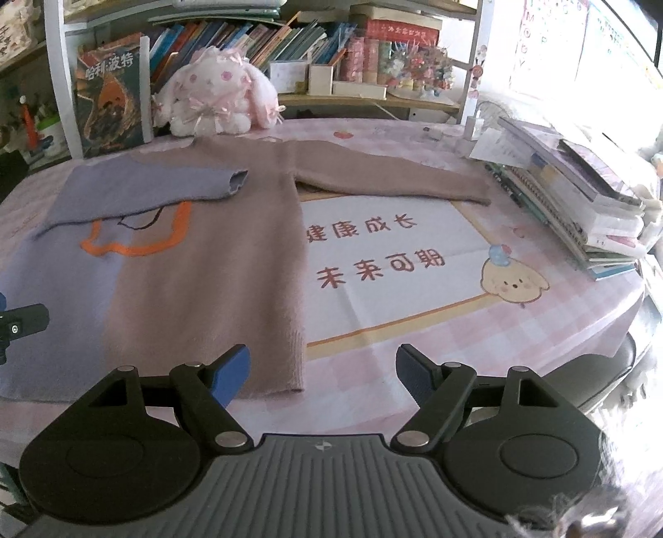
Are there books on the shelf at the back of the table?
Yes, a row of them.

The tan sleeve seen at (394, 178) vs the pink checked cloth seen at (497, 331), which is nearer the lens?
The pink checked cloth is closer.

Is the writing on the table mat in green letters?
No, it's reddish-brown.

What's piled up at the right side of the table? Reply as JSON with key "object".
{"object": "stack of books and notebooks"}

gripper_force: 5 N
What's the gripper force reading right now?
5 N

